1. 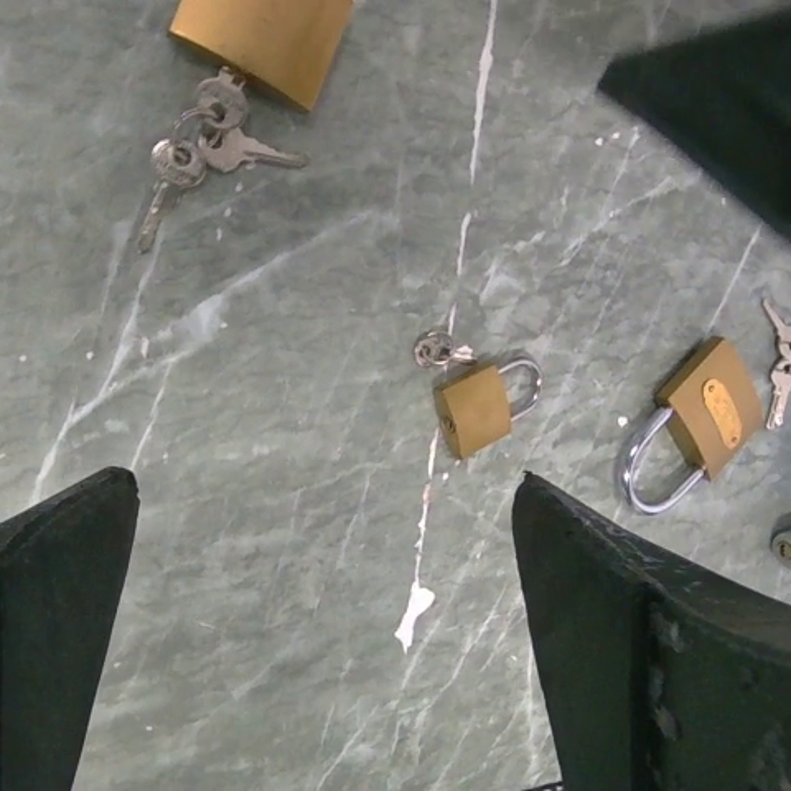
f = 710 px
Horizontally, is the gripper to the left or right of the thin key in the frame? left
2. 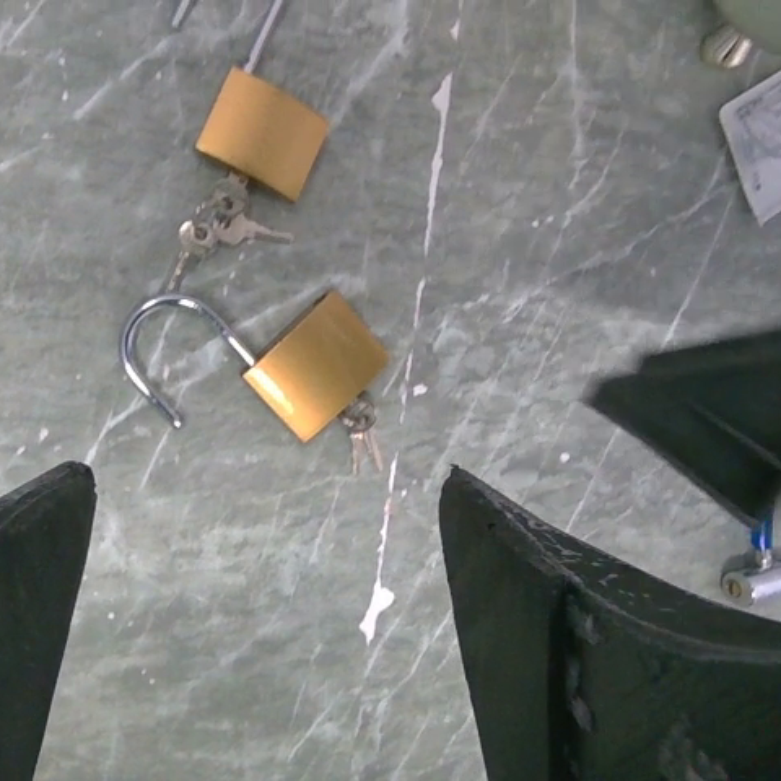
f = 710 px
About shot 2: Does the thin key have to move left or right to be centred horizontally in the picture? right
